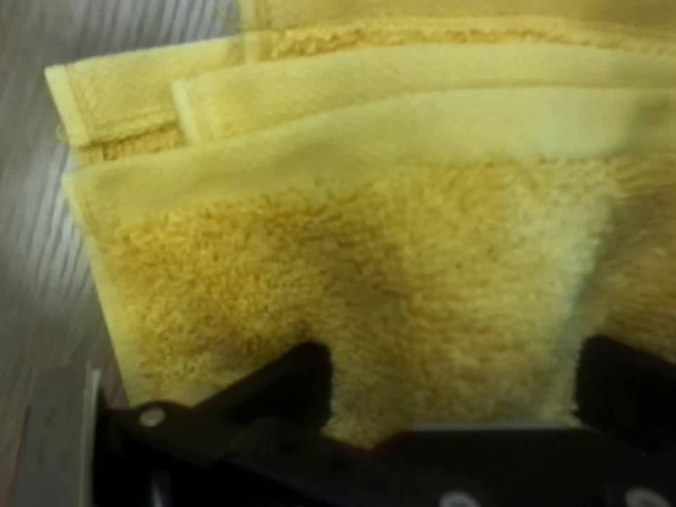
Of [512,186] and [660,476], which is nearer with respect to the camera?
[660,476]

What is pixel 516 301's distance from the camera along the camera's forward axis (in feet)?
0.433

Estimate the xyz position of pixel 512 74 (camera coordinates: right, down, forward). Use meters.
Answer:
(0.041, -0.042, 0.121)

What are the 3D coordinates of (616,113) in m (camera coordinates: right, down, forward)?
(0.066, -0.033, 0.121)

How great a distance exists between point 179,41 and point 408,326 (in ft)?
0.294

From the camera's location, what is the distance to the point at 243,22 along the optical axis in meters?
0.121

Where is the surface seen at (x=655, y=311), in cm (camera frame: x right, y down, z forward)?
(8.2, 1.5, 13.2)

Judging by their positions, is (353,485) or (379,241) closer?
(353,485)

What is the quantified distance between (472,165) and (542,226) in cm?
2.3

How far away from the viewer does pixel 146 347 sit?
0.444ft

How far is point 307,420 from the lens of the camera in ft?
0.423

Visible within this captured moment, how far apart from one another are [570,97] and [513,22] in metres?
0.022

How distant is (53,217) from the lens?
13.3cm

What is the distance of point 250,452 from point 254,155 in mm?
69

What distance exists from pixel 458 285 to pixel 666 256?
0.053 metres

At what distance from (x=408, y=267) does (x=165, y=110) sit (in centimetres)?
7.0

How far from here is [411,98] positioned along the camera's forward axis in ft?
0.397

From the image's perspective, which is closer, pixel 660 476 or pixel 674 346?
pixel 660 476

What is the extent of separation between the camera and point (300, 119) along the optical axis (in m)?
0.124

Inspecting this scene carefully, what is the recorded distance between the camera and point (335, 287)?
13.4 centimetres

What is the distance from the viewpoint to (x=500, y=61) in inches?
4.73
